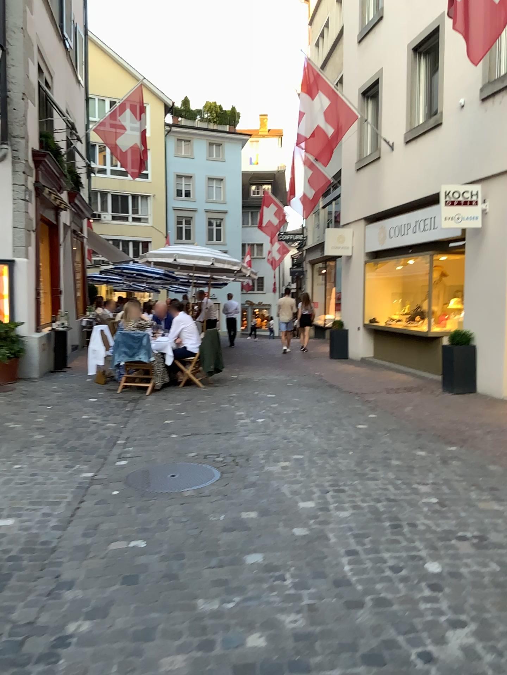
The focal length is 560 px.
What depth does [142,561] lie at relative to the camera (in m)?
2.90

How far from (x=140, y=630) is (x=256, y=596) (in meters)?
0.54

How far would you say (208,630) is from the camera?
90.9 inches

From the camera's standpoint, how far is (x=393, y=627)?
2.32 metres

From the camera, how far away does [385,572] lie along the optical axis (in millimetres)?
2787

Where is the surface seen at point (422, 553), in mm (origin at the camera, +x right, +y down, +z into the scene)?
(912, 1201, 3000)

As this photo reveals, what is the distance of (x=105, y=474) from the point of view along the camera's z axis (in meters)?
4.25

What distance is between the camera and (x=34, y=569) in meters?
2.82

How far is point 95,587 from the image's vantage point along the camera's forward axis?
2.65 m

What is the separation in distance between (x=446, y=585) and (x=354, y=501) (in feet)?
3.70

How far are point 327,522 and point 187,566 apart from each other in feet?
3.16

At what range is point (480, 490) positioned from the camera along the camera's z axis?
4055 mm

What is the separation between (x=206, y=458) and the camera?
4.66 meters

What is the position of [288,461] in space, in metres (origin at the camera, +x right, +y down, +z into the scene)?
(0.29, 1.08, 4.60)

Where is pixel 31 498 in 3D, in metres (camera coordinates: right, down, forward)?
(-1.48, 1.13, 3.75)
